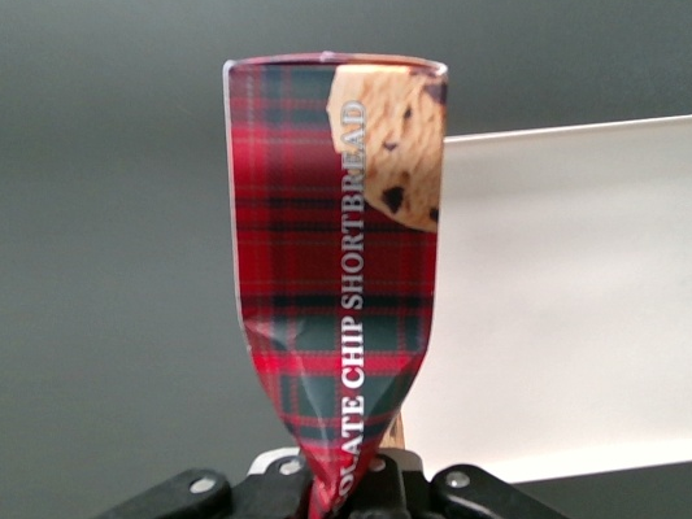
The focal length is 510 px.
Depth of the surface at (474, 437) from the viewer?
Approximately 40.2cm

Is the surface at (66, 366) at a shallower depth than the surface at (436, 168)? (Y/N)
N

depth of the surface at (18, 440)
Approximately 42.4cm

Is the camera more than 80cm away from the surface at (3, 57)? (Y/N)
N

Can you measure the surface at (475, 345) to the surface at (474, 437)?
Approximately 7.7cm

What distance is the surface at (475, 345) from the camera at?
Approximately 39.4cm

